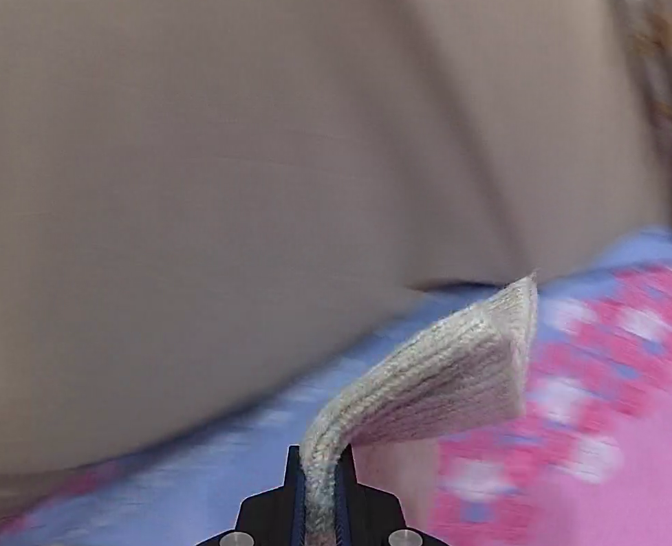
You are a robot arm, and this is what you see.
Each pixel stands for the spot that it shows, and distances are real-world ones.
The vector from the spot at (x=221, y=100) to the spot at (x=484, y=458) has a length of 35.9 cm.
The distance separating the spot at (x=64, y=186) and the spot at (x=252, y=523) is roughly 35.9 cm.
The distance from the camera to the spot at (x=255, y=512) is 8.5 cm.
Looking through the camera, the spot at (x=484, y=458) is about 29.2 cm away.
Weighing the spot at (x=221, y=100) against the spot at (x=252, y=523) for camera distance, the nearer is the spot at (x=252, y=523).
